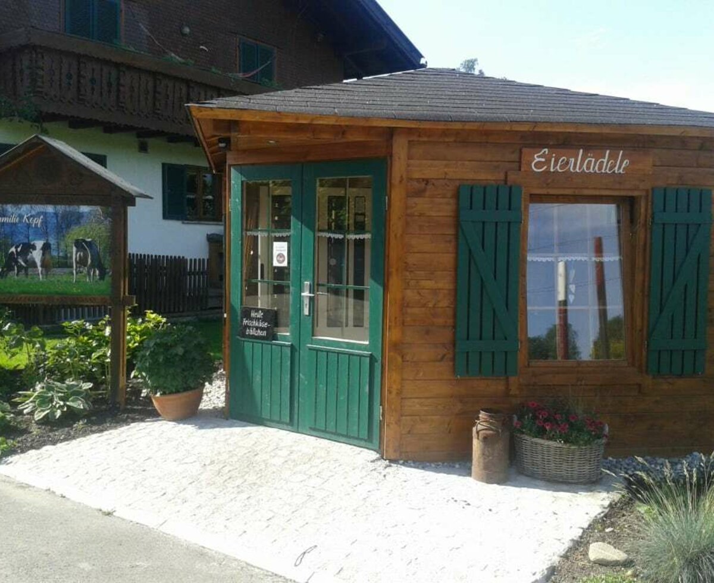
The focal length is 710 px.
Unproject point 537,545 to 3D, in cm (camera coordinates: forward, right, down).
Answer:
(432, 110, 154)

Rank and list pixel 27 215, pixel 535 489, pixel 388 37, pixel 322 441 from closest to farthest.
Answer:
pixel 535 489, pixel 322 441, pixel 27 215, pixel 388 37

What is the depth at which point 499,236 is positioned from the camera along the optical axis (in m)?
5.77

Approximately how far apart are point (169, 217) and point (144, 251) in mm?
1040

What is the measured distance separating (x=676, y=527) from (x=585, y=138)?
3.24 metres

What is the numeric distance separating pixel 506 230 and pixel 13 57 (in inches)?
413

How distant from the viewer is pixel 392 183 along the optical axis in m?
5.70

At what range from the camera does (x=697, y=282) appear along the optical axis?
602 centimetres

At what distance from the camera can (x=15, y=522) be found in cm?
472

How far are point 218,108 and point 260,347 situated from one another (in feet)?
7.31

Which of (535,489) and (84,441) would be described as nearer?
(535,489)

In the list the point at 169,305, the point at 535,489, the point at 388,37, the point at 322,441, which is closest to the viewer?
the point at 535,489

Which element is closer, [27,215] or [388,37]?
[27,215]

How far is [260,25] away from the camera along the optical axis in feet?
60.0

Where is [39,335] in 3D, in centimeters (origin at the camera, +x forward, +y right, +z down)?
(775, -347, 48)

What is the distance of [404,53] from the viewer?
1806 cm

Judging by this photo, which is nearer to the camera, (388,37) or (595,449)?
(595,449)

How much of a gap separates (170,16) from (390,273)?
13004 mm

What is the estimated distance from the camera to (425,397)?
5.81 m

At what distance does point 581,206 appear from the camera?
6117 mm

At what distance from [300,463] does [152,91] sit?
10.6 metres

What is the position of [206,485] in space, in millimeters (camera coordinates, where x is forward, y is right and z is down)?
(5277, -1121, 1444)

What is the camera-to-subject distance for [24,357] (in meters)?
9.37
